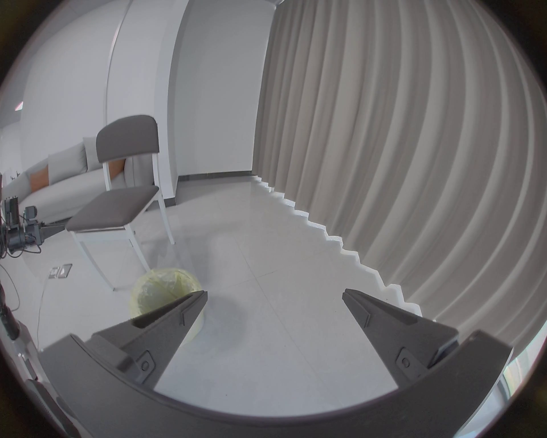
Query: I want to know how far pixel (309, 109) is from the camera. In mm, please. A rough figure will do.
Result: about 1157 millimeters
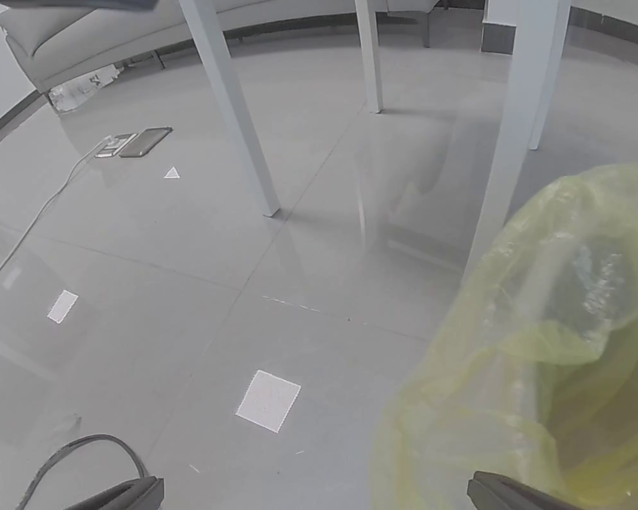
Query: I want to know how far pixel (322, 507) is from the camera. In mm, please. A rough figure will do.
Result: about 257 millimeters
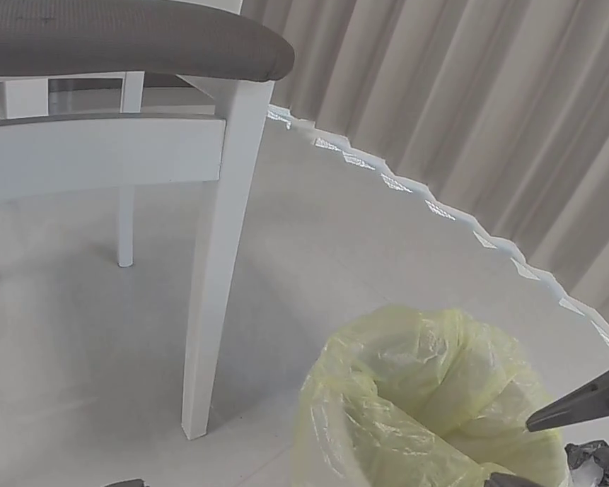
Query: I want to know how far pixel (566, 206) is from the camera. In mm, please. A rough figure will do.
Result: about 1060 millimeters
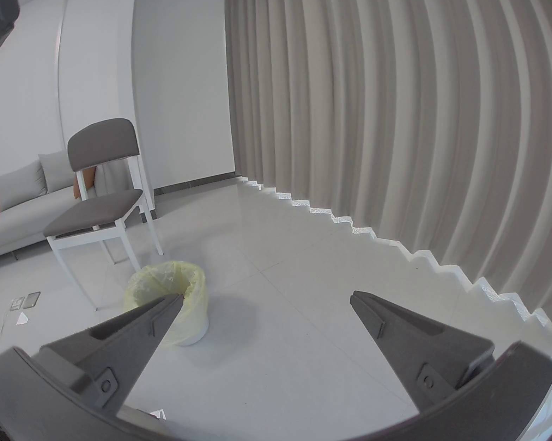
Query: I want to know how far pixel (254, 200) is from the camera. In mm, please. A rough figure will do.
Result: about 1760 millimeters
